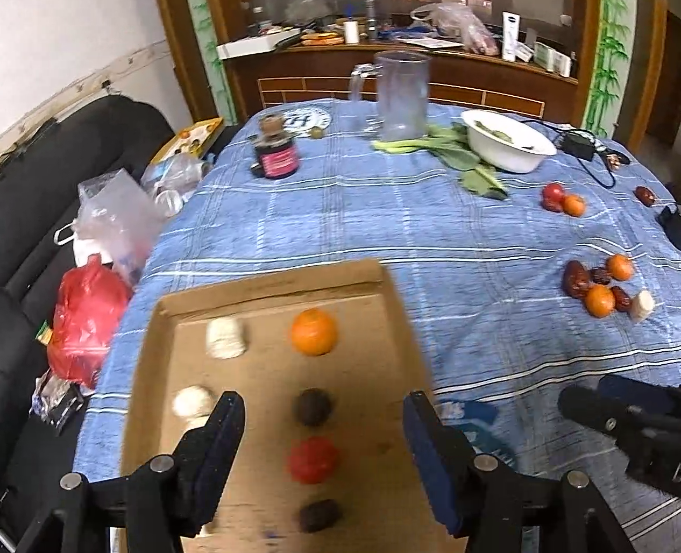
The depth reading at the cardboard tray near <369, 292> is 0.290 m.
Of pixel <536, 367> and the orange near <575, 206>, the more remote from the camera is the orange near <575, 206>.
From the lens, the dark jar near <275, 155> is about 0.417 m away.
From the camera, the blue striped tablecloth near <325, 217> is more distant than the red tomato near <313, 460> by 0.183 m.
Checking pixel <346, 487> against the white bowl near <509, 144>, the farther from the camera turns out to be the white bowl near <509, 144>.
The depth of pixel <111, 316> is 0.548 m.
